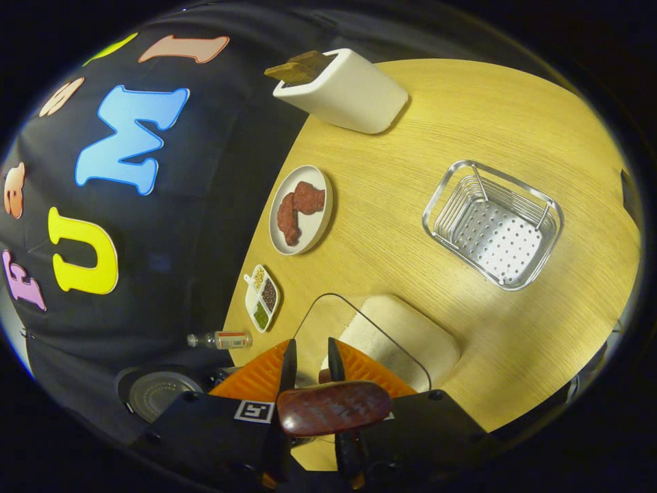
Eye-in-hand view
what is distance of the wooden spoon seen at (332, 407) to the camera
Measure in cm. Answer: 5.2 cm
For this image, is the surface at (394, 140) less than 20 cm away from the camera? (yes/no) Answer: no
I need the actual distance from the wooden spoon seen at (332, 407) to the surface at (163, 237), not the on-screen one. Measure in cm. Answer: 70.1 cm
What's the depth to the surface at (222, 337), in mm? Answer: 518 mm
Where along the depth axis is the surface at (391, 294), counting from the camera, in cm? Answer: 28.6 cm
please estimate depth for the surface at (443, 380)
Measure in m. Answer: 0.195 m
